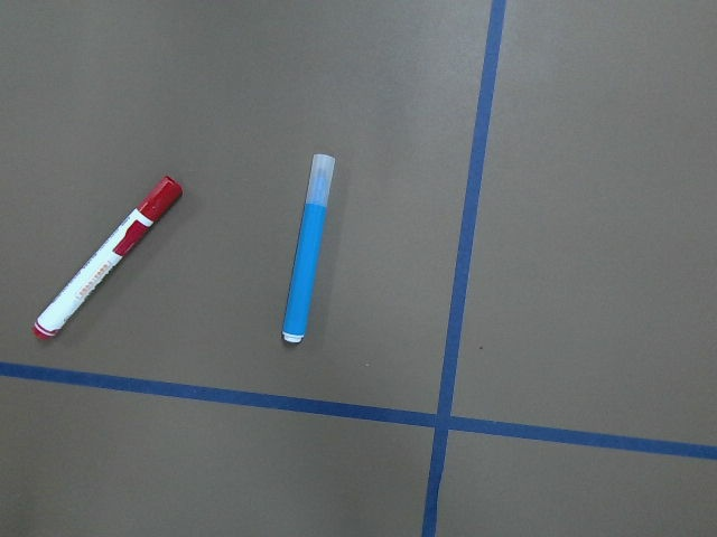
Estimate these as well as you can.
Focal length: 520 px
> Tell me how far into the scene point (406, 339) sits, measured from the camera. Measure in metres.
roughly 0.373 m
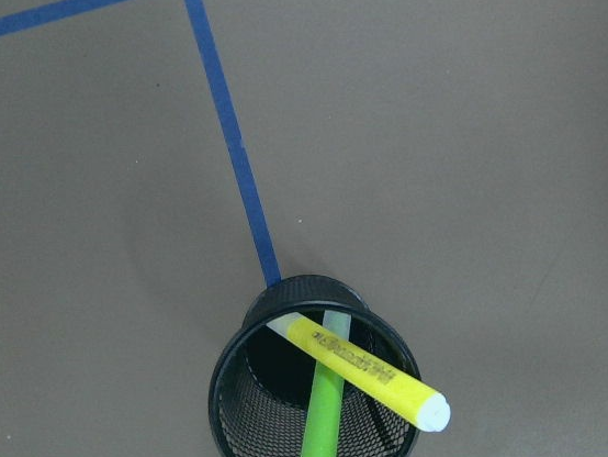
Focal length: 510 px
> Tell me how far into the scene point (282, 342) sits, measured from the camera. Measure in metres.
roughly 0.301 m
